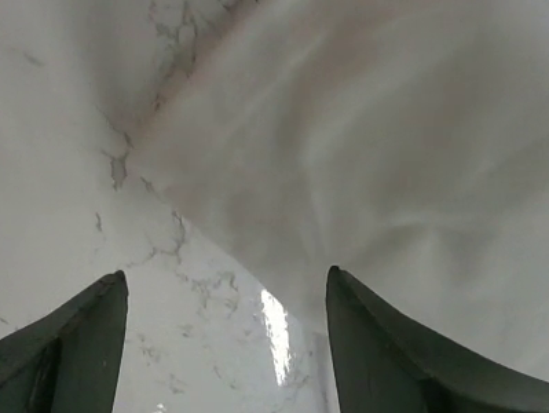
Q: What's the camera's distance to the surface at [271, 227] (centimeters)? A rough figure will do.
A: Approx. 17 centimeters
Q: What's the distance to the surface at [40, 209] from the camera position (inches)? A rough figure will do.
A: Approx. 7 inches
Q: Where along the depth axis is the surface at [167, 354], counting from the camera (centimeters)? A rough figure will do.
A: Approx. 20 centimeters
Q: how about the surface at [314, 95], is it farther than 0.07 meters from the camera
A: Yes
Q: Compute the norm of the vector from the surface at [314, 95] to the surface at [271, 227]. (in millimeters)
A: Approx. 46 millimeters
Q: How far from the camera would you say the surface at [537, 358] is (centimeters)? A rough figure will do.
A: Approx. 17 centimeters
